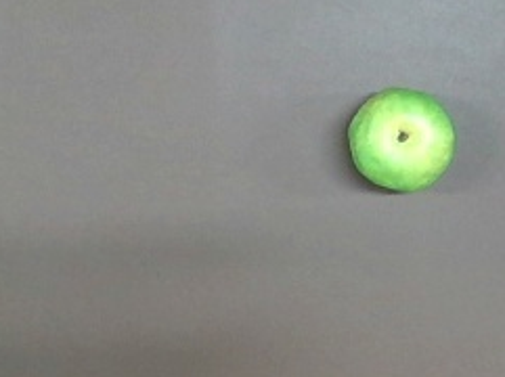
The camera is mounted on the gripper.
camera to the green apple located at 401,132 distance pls I'd say 22.9 in.
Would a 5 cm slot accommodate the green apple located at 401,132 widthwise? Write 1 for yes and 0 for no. 0
